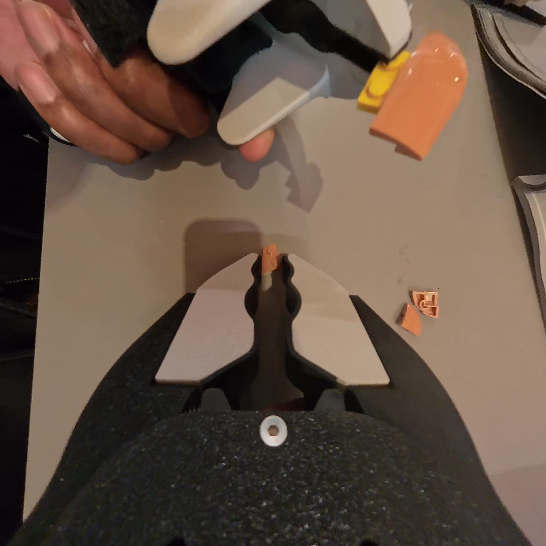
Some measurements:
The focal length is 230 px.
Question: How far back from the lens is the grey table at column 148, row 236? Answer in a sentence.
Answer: Relative to the camera, the grey table at column 148, row 236 sits at a depth of 0.145 metres.

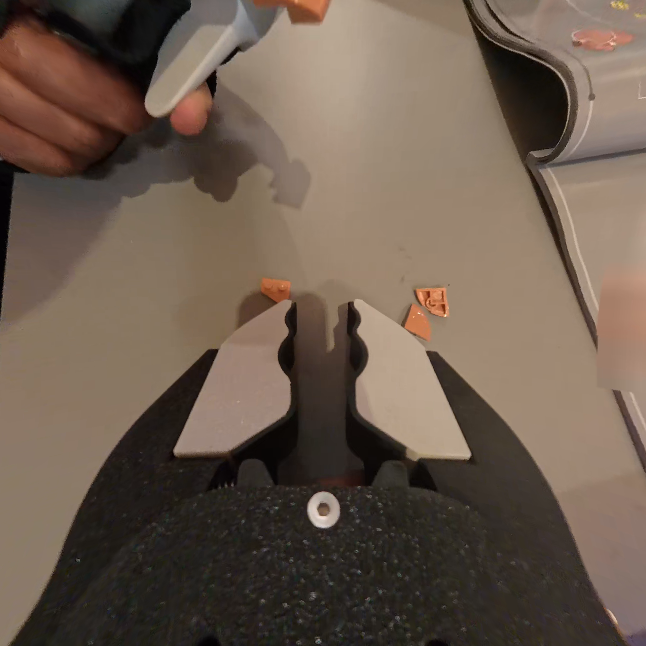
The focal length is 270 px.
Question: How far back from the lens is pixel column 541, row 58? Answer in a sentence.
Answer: Relative to the camera, pixel column 541, row 58 sits at a depth of 0.149 metres.

